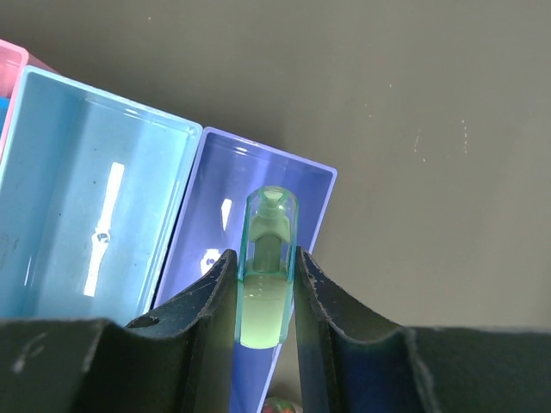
Prompt: Work out how far the purple bin @ (216, 184) is from the camera's viewpoint.
Response: 23.3 cm

Prompt: Tell me if the green highlighter @ (268, 225) is farther away than the point at (18, 61).
Response: no

Prompt: Estimate depth: the point at (370, 207).
Response: 27.4 cm

Prompt: Distance, the purple bin @ (216, 184) to the point at (107, 88)?
Response: 9.0 cm

Prompt: Taking 10 cm as the threshold, is the point at (107, 88) beyond it from the camera?
Response: yes

